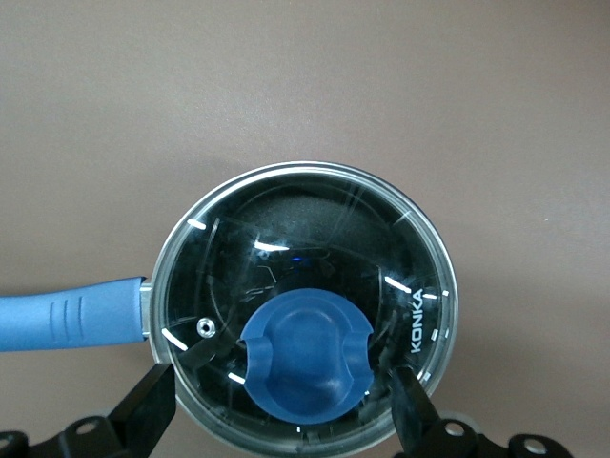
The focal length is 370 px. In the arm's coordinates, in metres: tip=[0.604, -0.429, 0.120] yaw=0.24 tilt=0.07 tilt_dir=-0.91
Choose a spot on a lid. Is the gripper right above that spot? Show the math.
Lid: at (299, 250)
Spot straight below the gripper: (284, 372)
Error right in the image ~ 0.008 m
Error up in the image ~ 0.045 m
Image right, in the arm's axes = (cos(yaw), sin(yaw)) = (cos(0.24), sin(0.24)) = (0.971, 0.238)
Image up, in the arm's axes = (-sin(yaw), cos(yaw)) = (-0.238, 0.971)
Move = error right * image right + error up * image up = 0.008 * (0.971, 0.238) + 0.045 * (-0.238, 0.971) = (-0.003, 0.046) m
Goal = tip + move = (0.604, -0.429) + (-0.003, 0.046) = (0.601, -0.383) m
Length of the move = sqrt((-0.003)**2 + 0.046**2) = 0.046 m
Lined up (within 0.02 m)? 0.046 >= 0.02, so no
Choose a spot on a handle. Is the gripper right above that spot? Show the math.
Handle: at (93, 315)
Spot straight below the gripper: (284, 372)
Error right in the image ~ -0.115 m
Error up in the image ~ 0.007 m
Image right, in the arm's axes = (cos(yaw), sin(yaw)) = (cos(0.24), sin(0.24)) = (0.971, 0.238)
Image up, in the arm's axes = (-sin(yaw), cos(yaw)) = (-0.238, 0.971)
Move = error right * image right + error up * image up = -0.115 * (0.971, 0.238) + 0.007 * (-0.238, 0.971) = (-0.113, -0.021) m
Goal = tip + move = (0.604, -0.429) + (-0.113, -0.021) = (0.491, -0.450) m
Length of the move = sqrt((-0.113)**2 + (-0.021)**2) = 0.115 m
Lined up (within 0.02 m)? 0.115 >= 0.02, so no
